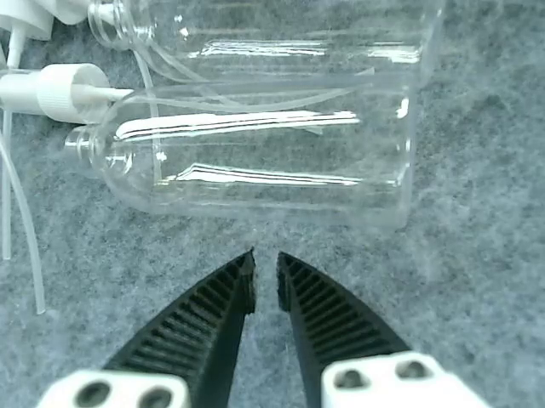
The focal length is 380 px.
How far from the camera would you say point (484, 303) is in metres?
0.117

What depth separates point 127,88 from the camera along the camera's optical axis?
150mm

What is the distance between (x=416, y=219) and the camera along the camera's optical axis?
123 millimetres

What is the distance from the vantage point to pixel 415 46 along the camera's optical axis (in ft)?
0.407

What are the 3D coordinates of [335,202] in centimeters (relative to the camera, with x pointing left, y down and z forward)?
(-2.1, 0.0, 12.9)

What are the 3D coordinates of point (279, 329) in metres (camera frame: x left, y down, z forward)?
(-0.003, 0.043, 0.132)

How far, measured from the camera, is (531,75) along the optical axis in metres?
0.116

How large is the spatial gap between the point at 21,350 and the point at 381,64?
18.0cm

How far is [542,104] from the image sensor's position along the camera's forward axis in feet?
0.376

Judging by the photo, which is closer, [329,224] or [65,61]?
[329,224]

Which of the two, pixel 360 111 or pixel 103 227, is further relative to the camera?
pixel 103 227

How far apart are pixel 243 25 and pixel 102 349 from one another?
0.134m

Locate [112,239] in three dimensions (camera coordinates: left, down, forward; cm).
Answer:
(6.2, 1.4, 15.0)

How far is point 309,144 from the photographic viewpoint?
13.2 cm

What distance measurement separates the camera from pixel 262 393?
13.3 centimetres

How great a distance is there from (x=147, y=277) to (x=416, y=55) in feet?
0.401

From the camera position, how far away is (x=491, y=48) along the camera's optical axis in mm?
119

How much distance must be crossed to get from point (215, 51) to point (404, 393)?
124 millimetres

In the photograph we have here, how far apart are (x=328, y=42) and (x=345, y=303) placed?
0.086 meters

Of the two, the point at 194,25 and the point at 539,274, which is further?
the point at 194,25

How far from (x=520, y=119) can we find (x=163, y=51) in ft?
0.407
